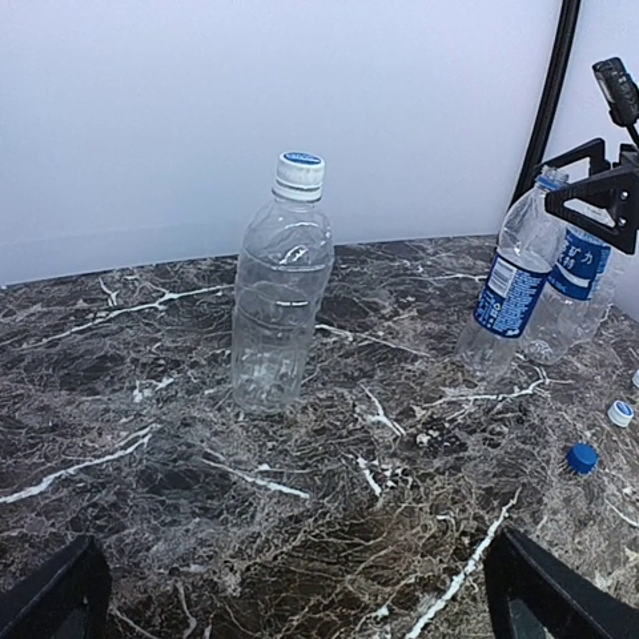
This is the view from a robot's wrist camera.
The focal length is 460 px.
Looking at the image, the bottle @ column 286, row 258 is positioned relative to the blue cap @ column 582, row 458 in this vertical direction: up.
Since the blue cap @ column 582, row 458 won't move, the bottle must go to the right in the image to meet it.
